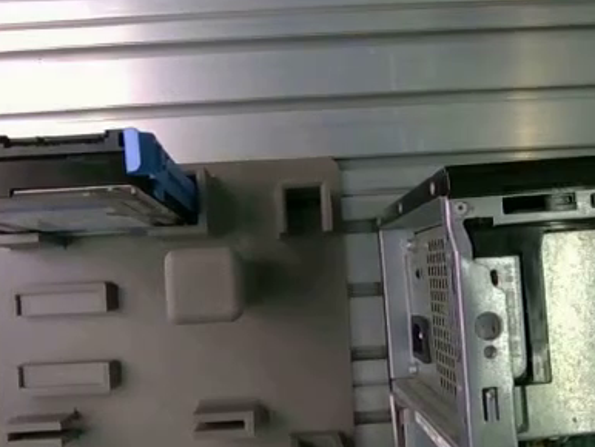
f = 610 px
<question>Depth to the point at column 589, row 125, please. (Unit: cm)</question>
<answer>39.1 cm</answer>
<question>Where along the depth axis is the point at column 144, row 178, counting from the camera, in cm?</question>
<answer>23.4 cm</answer>
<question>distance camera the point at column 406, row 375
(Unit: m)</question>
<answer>0.363 m</answer>
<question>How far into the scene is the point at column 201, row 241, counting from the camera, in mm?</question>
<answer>375 mm</answer>
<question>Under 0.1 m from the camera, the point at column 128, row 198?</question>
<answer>no</answer>
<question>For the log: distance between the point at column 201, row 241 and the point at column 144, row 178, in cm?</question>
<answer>14.3 cm</answer>
